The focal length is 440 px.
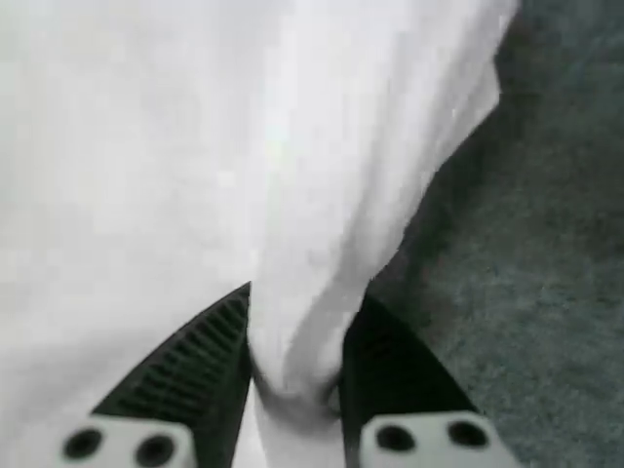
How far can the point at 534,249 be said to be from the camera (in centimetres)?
12.1

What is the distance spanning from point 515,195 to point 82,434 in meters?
0.110

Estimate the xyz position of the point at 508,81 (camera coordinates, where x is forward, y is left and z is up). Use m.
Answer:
(0.106, -0.048, 0.035)

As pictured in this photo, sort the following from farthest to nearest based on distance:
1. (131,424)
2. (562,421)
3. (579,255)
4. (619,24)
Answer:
(562,421) → (579,255) → (619,24) → (131,424)

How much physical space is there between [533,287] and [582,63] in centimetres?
6.0

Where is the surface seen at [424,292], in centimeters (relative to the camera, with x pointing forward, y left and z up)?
(13.1, -3.5, -1.9)

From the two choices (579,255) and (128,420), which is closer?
(128,420)

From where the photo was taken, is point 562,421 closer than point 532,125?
No

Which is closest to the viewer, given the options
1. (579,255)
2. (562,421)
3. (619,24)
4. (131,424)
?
(131,424)

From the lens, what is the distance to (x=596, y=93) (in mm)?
105

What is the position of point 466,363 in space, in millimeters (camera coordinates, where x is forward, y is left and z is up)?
(140, -50, -42)

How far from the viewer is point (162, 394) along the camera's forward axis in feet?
0.281

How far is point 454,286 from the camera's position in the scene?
0.422 feet

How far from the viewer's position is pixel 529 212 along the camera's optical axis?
11.7cm

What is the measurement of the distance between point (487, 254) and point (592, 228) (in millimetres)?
27

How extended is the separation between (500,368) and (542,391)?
1.7 centimetres

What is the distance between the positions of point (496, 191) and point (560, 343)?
0.054 m

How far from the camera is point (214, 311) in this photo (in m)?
0.112

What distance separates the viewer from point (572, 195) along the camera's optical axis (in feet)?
0.375

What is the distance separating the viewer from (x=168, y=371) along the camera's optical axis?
9.1cm

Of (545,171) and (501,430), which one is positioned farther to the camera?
(501,430)

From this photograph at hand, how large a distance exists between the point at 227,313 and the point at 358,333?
33mm

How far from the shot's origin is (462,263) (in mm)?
125
